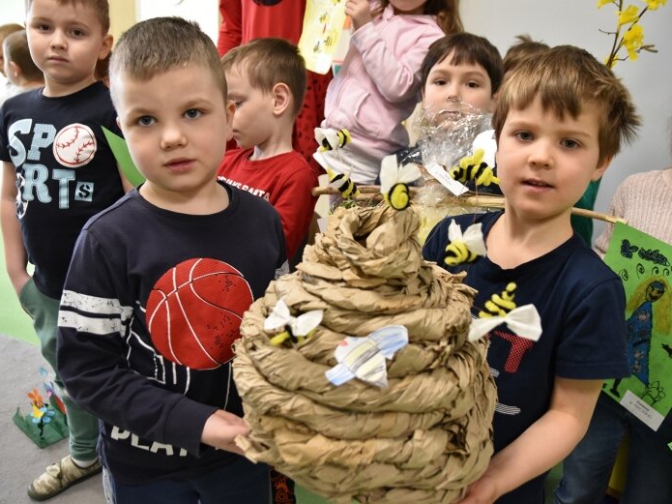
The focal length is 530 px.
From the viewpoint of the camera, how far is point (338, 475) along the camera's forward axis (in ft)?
1.79

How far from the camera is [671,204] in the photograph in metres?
1.26

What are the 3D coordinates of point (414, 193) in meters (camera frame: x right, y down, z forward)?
(0.16, -0.12, 1.09)

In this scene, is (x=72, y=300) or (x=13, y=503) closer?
(x=72, y=300)

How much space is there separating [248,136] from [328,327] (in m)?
0.95

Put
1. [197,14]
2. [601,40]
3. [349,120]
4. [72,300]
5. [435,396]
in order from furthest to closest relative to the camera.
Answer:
[197,14]
[601,40]
[349,120]
[72,300]
[435,396]

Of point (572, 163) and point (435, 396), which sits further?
point (572, 163)

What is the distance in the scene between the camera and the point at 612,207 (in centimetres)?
142

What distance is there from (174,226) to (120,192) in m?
0.62

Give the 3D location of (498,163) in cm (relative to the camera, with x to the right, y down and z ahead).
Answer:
(26, -14, 86)

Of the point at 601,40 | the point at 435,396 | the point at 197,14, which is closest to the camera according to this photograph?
the point at 435,396

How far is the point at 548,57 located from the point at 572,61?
4 centimetres

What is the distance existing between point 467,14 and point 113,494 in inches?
84.8

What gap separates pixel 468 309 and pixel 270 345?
0.24 metres

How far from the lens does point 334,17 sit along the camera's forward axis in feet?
4.75

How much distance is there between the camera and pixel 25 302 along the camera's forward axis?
1.51m

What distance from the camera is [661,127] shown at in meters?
1.83

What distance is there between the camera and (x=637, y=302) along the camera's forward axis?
3.65ft

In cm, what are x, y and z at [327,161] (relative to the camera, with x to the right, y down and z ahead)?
(-1, -15, 88)

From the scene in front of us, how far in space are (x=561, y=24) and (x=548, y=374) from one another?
163cm

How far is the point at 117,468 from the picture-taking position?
0.90m

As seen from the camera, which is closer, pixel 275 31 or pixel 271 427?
pixel 271 427

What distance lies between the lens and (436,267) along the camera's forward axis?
0.70 meters
